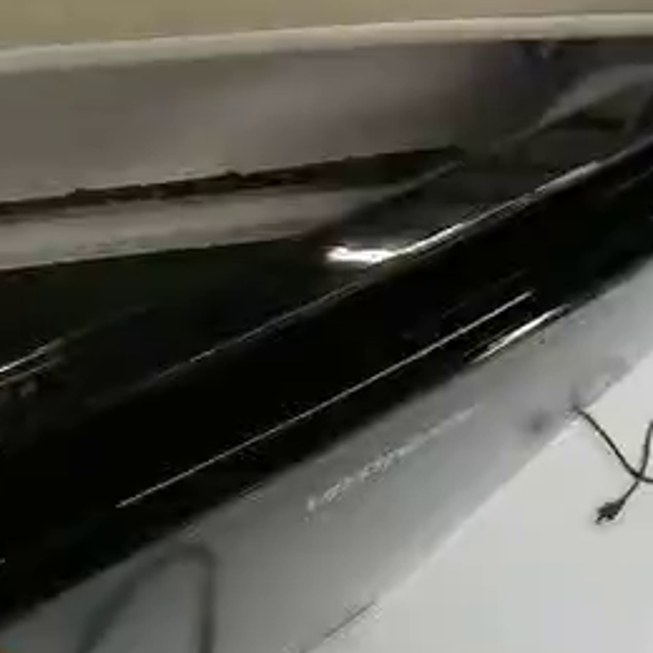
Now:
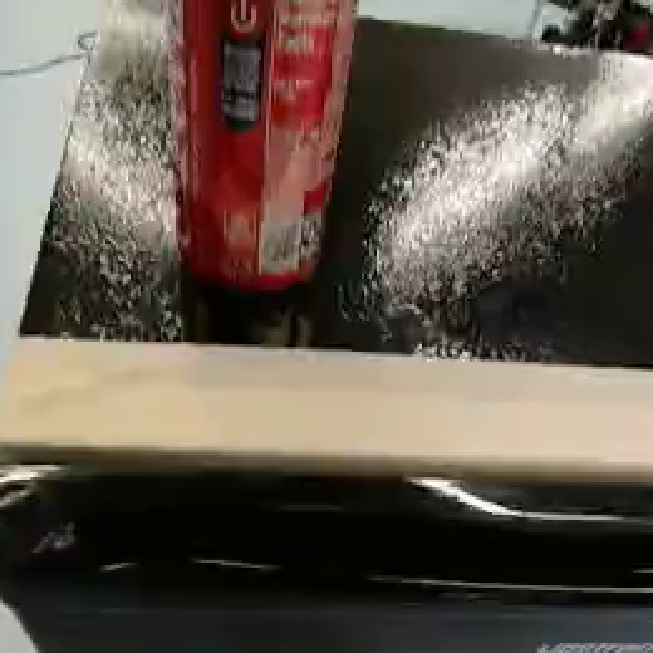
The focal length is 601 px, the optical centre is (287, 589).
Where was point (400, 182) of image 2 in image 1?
out of view
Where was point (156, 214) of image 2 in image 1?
out of view
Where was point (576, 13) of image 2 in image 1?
out of view
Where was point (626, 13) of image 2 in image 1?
out of view
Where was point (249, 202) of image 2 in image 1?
out of view
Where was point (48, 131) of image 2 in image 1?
out of view
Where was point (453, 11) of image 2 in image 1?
out of view
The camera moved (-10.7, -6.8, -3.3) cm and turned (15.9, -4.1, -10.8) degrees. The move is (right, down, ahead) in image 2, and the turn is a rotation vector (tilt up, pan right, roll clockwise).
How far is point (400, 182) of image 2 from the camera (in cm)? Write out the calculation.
In image 1: out of view, so can't triangulate
Depth ≈ 30.9 cm
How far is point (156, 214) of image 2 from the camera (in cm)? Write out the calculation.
In image 1: out of view, so can't triangulate
Depth ≈ 27.7 cm
